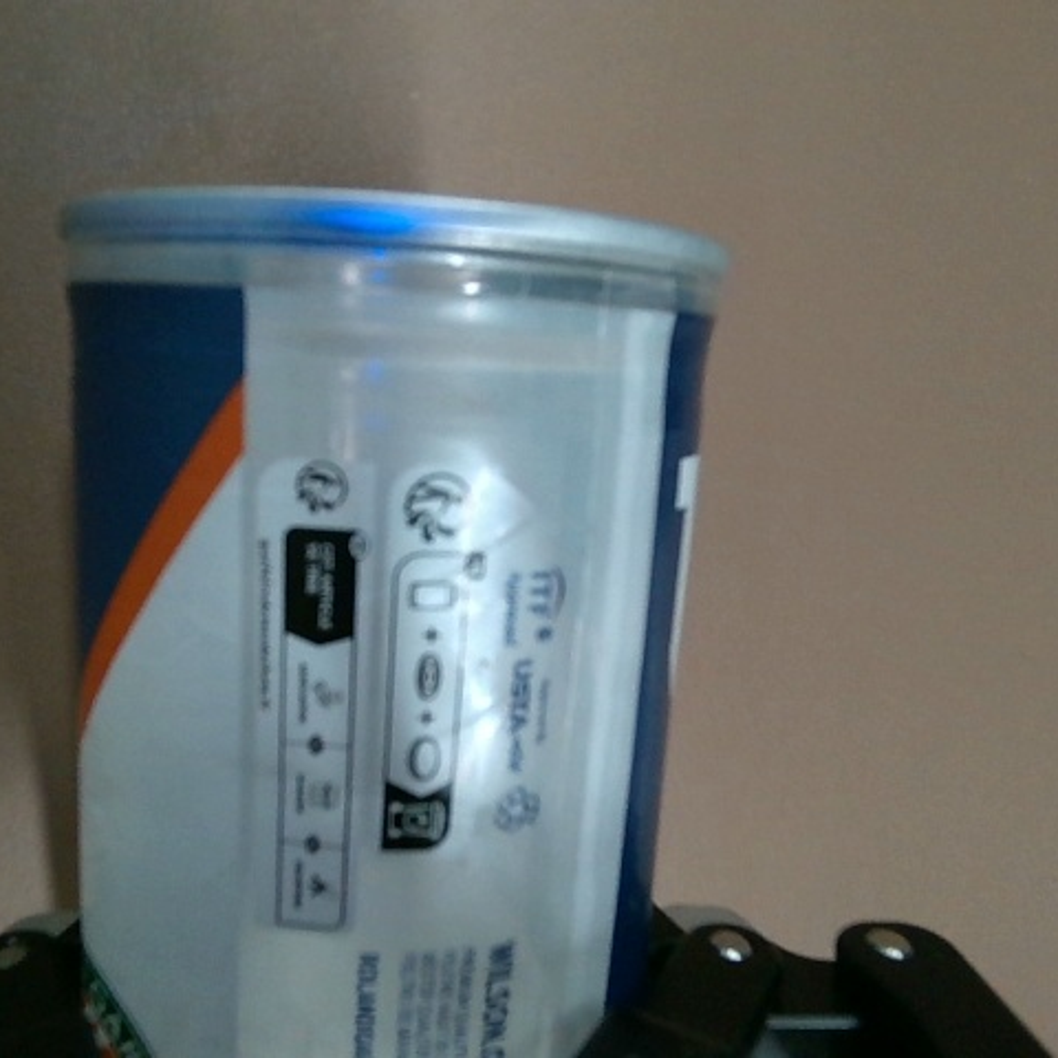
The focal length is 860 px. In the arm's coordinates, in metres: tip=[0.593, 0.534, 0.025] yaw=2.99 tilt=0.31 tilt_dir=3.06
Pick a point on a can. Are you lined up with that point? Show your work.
Can: at (384, 428)
Going straight down, the gripper lands at: (355, 793)
Gap right in the picture ≈ -0.018 m, ignoring height (the point only appears right of the landing spot because of the viewpoint)
Gap up in the picture ≈ 0.077 m
Picture right, in the arm's axes = (cos(yaw), sin(yaw)) = (cos(2.99), sin(2.99)) = (-0.989, 0.151)
Picture up, in the arm's axes = (-sin(yaw), cos(yaw)) = (-0.151, -0.989)
Move = gap right * picture right + gap up * picture up = -0.018 * (-0.989, 0.151) + 0.077 * (-0.151, -0.989) = (0.006, -0.079) m
Goal = tip + move = (0.593, 0.534) + (0.006, -0.079) = (0.599, 0.455) m
Distance to move = sqrt(0.006^2 + (-0.079)^2) = 0.079 m
Lined up (within 0.02 m)? 0.079 >= 0.02, so no
